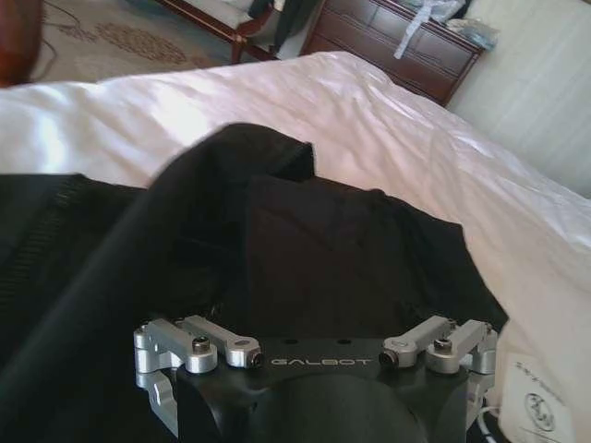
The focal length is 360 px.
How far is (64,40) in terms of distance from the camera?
1.934 m

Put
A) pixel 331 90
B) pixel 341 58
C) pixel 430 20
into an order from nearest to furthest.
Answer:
1. pixel 331 90
2. pixel 341 58
3. pixel 430 20

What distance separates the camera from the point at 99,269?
0.155 m

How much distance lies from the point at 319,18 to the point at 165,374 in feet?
9.625

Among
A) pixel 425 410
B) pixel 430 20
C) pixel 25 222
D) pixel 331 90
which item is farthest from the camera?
pixel 430 20

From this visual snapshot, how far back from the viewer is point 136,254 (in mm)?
167

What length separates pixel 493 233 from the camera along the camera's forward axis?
55.1cm

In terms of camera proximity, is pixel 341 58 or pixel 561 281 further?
pixel 341 58

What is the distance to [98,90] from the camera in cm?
40.0

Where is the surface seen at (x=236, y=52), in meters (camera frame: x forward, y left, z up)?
(2.667, 0.397, 1.275)

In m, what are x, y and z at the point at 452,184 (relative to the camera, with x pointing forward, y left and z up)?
(0.649, -0.290, 0.072)

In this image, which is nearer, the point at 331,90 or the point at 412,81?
the point at 331,90

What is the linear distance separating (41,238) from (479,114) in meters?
3.333

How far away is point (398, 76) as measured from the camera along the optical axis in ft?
8.466

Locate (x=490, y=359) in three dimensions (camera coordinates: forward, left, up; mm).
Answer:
(148, -83, -56)

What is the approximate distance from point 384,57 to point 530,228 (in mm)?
2265

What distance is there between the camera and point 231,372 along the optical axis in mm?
114

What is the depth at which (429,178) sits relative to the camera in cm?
60.7

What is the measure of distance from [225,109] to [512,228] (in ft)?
1.655

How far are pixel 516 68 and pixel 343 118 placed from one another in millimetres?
2767

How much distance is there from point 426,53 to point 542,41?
3.001 feet

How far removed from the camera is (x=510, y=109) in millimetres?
2830

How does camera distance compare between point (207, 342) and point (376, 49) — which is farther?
point (376, 49)
